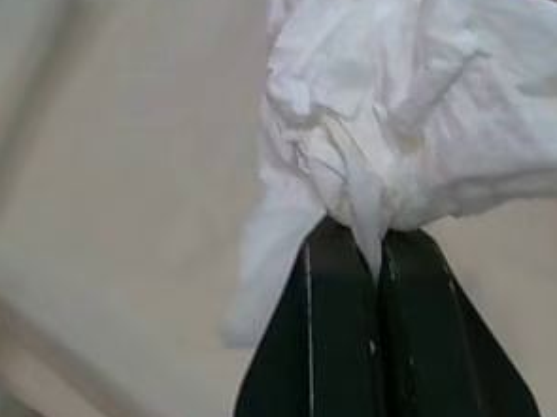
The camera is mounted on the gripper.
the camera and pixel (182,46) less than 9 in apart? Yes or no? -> no
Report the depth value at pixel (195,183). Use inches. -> about 16.7 in
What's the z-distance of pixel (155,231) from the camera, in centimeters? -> about 41.8 cm
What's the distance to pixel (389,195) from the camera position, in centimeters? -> about 9.8 cm
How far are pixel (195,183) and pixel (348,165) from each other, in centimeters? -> about 33.0 cm
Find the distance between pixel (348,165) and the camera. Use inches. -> about 3.9 in
